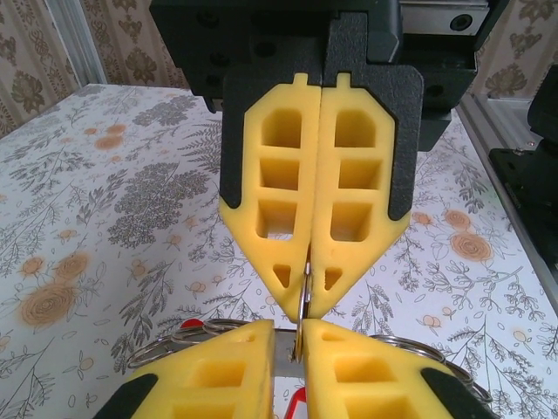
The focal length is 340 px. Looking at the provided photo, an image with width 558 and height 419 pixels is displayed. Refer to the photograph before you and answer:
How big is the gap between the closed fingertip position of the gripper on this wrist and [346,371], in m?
0.03

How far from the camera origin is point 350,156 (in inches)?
3.46

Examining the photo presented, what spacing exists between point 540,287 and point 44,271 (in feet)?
1.50

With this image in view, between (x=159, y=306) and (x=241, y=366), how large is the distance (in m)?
0.25

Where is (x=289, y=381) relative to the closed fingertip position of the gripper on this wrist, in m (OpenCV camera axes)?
(0.004, 0.089, 0.150)

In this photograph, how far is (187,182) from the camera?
0.43 metres

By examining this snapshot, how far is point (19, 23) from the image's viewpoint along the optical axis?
1.875 feet

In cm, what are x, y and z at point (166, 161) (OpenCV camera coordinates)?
(-15.9, -6.7, 46.5)

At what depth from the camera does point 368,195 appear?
0.09 meters

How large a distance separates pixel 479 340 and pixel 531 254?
12.6 centimetres

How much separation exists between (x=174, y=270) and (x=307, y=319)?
26.0 centimetres

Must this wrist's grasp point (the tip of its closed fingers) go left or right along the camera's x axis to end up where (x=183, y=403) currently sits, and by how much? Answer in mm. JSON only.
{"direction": "left", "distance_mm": 19}

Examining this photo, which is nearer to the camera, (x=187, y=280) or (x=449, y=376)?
(x=449, y=376)

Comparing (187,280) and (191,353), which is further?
(187,280)

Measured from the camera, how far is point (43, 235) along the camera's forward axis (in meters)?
0.36

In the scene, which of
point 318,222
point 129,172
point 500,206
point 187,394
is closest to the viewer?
point 187,394

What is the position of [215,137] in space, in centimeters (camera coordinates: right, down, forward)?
(-10.0, -10.9, 51.3)

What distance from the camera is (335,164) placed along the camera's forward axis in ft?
0.29

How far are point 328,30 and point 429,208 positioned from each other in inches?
13.21

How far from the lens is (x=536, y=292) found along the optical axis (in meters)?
0.30

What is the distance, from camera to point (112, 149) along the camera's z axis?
19.23 inches

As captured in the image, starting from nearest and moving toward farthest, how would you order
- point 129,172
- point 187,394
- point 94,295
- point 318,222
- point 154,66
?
point 187,394 < point 318,222 < point 94,295 < point 129,172 < point 154,66

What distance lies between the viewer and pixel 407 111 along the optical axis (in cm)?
8.7

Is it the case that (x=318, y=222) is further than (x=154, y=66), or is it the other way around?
(x=154, y=66)

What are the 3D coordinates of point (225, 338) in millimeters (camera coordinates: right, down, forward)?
(-13, 30, 78)

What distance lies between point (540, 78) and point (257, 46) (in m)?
0.70

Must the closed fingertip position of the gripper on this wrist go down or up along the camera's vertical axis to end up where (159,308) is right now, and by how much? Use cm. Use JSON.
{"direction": "down", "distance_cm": 5.0}
